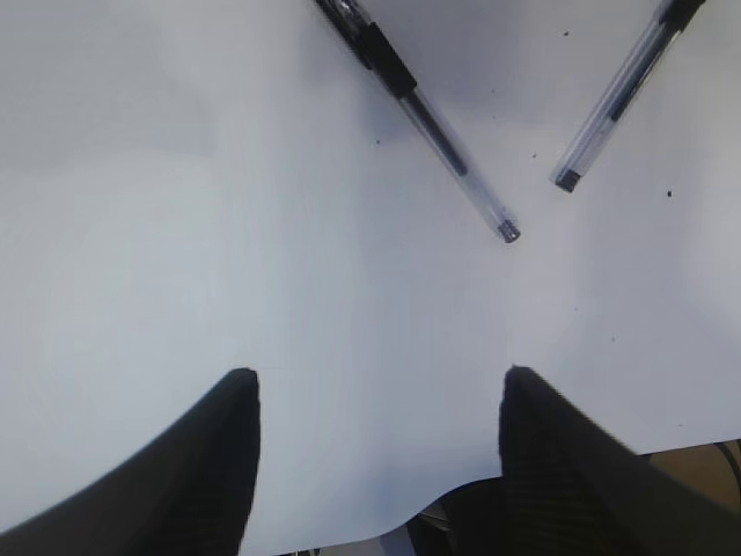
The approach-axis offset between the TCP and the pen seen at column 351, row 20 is 14 cm.
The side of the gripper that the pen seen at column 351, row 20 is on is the left.
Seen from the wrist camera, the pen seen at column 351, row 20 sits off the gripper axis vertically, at 8 cm up.
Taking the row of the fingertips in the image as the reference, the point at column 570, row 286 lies above it.
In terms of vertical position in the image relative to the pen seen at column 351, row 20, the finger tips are further down.
